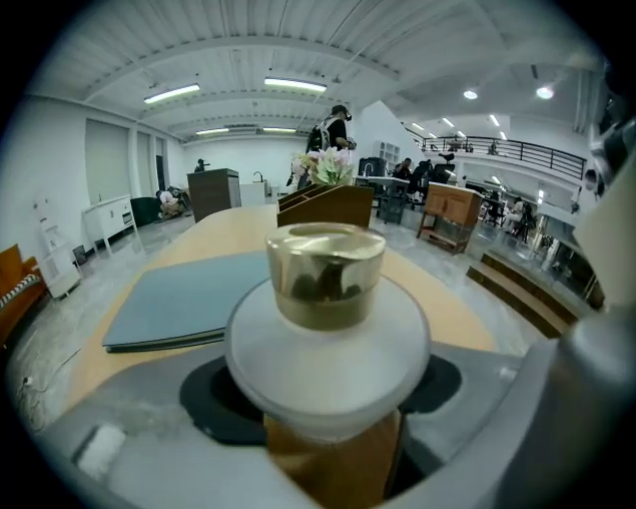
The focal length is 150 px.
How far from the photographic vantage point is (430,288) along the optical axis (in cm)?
17.0

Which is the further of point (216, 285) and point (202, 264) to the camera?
point (202, 264)

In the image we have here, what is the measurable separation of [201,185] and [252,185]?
152.5cm

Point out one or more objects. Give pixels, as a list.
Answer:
- container (327, 328)
- wide frosted white collar (327, 349)
- shiny gold cap (325, 268)

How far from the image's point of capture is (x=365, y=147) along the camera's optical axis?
336.0cm

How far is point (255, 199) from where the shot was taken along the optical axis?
2.822 m

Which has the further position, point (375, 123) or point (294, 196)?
point (375, 123)

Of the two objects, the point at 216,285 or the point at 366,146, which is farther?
the point at 366,146

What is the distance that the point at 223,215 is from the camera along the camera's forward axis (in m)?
0.534

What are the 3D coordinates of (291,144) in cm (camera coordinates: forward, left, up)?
(443.4, 88.5, 369.7)

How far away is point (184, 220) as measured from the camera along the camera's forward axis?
2.264m

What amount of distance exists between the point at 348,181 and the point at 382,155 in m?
4.715

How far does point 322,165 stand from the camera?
1.057ft

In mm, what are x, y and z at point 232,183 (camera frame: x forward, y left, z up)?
(1578, 1011, 842)

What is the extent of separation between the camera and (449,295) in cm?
15.4

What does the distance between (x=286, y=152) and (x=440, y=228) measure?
16.230 ft

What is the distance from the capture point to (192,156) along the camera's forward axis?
3.502m
